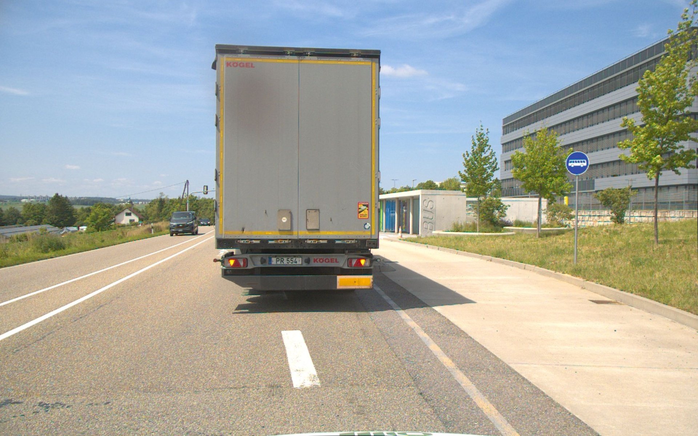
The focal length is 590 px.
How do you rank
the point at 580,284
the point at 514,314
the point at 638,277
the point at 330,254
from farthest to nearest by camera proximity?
the point at 580,284, the point at 638,277, the point at 330,254, the point at 514,314

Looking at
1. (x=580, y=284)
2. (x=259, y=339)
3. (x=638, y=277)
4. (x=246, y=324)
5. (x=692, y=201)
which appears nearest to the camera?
(x=259, y=339)

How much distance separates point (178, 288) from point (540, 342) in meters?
7.92

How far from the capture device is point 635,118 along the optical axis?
17130mm

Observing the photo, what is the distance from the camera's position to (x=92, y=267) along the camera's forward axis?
1816 cm

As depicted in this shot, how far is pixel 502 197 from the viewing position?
56742 millimetres

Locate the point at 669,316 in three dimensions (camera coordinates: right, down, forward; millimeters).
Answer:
(4928, 1519, 9199)

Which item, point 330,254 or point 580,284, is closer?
point 330,254

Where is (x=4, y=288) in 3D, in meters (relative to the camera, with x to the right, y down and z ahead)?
(-7.67, 1.55, 12.85)

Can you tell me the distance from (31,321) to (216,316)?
8.59ft

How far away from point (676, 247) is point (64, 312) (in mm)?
14503

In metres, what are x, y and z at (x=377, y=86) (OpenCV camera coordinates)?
(0.34, -1.89, 9.08)

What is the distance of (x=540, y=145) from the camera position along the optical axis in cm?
2618

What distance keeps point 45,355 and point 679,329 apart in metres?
8.00

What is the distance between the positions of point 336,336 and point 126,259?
16.3m

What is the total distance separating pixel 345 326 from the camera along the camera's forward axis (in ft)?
26.7

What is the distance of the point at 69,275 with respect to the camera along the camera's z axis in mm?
15342

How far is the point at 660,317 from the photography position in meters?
9.06

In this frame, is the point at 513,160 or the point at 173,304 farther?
the point at 513,160

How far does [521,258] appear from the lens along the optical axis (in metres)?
18.2

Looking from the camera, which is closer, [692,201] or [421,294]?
[421,294]

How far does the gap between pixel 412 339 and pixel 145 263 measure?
46.8 ft

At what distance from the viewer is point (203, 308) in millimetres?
9691
